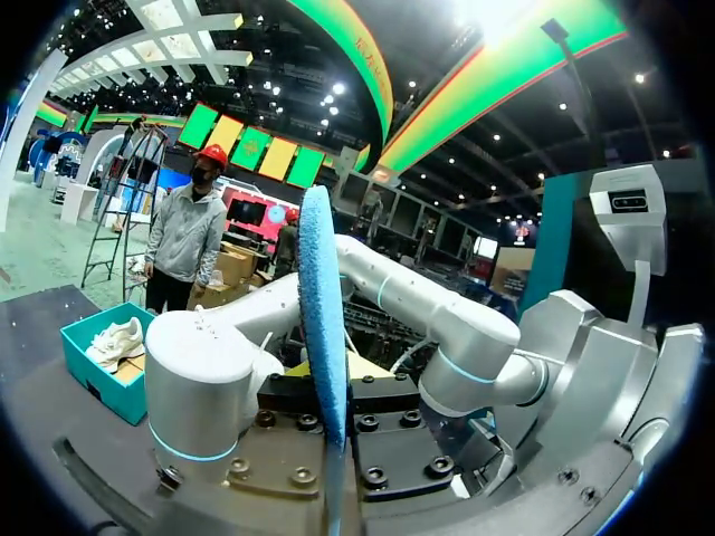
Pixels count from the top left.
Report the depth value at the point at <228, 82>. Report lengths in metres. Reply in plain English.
The point at <228, 82> sits 4.428 metres from the camera.

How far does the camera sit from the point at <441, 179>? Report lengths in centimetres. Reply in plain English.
In camera coordinates, the point at <441, 179> has a depth of 673.0 centimetres.

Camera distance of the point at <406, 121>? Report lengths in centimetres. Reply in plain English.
The range from the camera to the point at <406, 121> is 488.9 centimetres.

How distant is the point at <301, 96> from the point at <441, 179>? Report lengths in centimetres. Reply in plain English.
A straight line from the point at <441, 179> to the point at <301, 96> would be 486.6 centimetres long.

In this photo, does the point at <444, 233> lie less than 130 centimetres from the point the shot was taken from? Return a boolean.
False

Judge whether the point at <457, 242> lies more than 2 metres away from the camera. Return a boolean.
True

